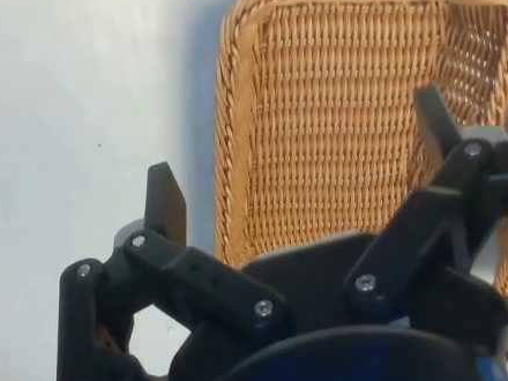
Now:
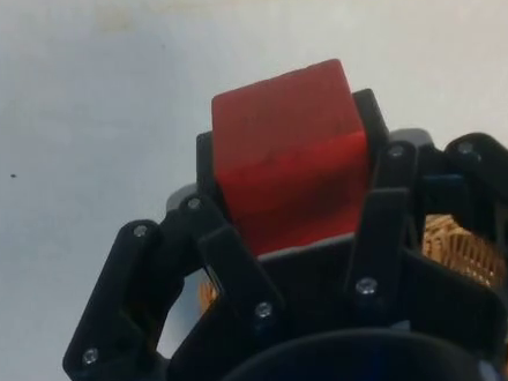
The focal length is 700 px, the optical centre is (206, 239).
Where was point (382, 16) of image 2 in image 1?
out of view
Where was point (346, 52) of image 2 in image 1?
out of view
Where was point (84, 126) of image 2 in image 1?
out of view
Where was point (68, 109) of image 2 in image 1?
out of view
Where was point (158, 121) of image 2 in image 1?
out of view
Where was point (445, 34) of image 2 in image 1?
out of view
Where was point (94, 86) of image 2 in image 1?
out of view
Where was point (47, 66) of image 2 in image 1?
out of view
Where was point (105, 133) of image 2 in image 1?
out of view
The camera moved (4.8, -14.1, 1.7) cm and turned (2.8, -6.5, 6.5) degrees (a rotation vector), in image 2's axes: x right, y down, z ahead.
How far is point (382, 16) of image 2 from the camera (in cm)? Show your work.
Same point in image 1: out of view, so can't triangulate
Estimated depth ≈ 38.2 cm
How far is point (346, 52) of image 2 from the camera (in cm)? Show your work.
Same point in image 1: out of view, so can't triangulate
Estimated depth ≈ 39.3 cm
